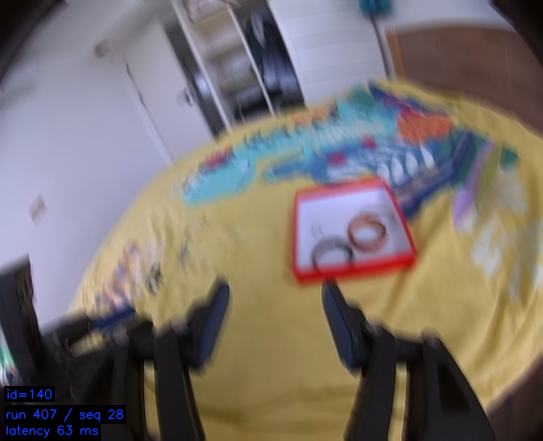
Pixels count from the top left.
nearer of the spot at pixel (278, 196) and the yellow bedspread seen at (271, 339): The yellow bedspread seen at (271, 339)
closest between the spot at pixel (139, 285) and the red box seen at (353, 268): The red box seen at (353, 268)
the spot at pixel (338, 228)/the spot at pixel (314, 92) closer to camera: The spot at pixel (338, 228)
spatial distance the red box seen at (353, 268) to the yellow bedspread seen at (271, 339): 164 millimetres
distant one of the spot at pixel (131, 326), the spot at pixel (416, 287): The spot at pixel (416, 287)
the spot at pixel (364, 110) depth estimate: 849 millimetres
